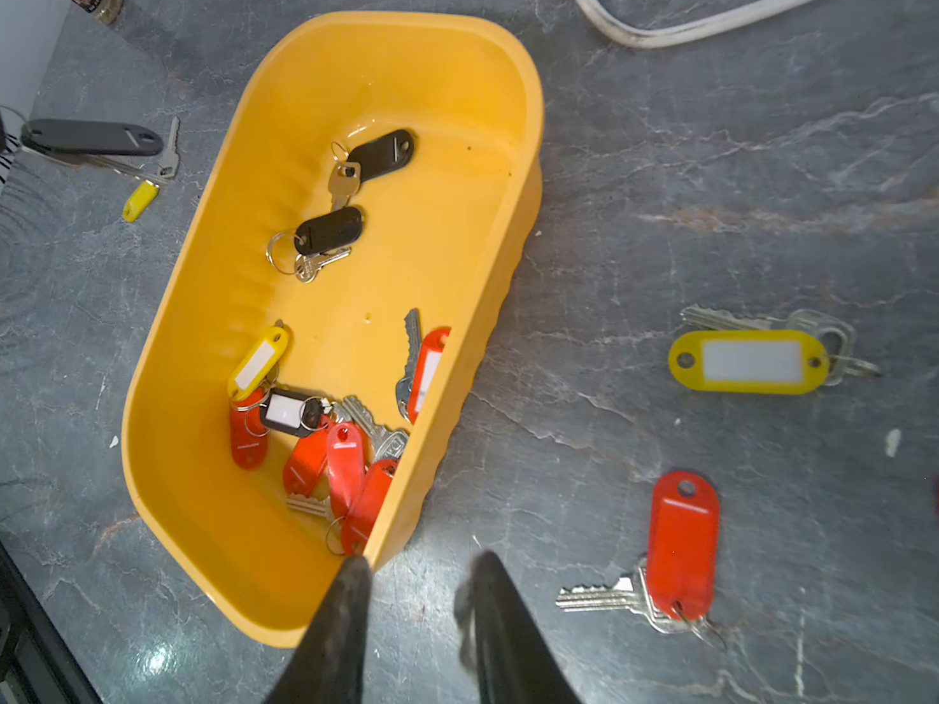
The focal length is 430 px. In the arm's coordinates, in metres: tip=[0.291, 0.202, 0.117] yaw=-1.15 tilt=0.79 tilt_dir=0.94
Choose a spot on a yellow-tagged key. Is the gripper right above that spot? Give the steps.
Yellow-tagged key: at (719, 360)
Spot straight below the gripper: (532, 490)
Error right in the image ≈ 0.075 m
Error up in the image ≈ 0.051 m
Image right, in the arm's axes = (cos(yaw), sin(yaw)) = (cos(-1.15), sin(-1.15)) = (0.408, -0.913)
Image up, in the arm's axes = (-sin(yaw), cos(yaw)) = (0.913, 0.408)
Move = error right × image right + error up × image up = 0.075 × (0.408, -0.913) + 0.051 × (0.913, 0.408) = (0.077, -0.048) m
Target = tip + move = (0.291, 0.202) + (0.077, -0.048) = (0.368, 0.154) m
Length of the move = √(0.077² + (-0.048)²) = 0.091 m
Lined up (within 0.02 m)? 0.091 ≥ 0.02, so no
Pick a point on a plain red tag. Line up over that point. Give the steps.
Plain red tag: at (681, 559)
Spot straight below the gripper: (532, 490)
Error right in the image ≈ 0.055 m
Error up in the image ≈ -0.018 m
Image right, in the arm's axes = (cos(yaw), sin(yaw)) = (cos(-1.15), sin(-1.15)) = (0.408, -0.913)
Image up, in the arm's axes = (-sin(yaw), cos(yaw)) = (0.913, 0.408)
Move = error right × image right + error up × image up = 0.055 × (0.408, -0.913) + (-0.018) × (0.913, 0.408) = (0.006, -0.058) m
Target = tip + move = (0.291, 0.202) + (0.006, -0.058) = (0.297, 0.144) m
Length of the move = √(0.006² + (-0.058)²) = 0.058 m
Already lined up (within 0.02 m)? 0.058 ≥ 0.02, so no
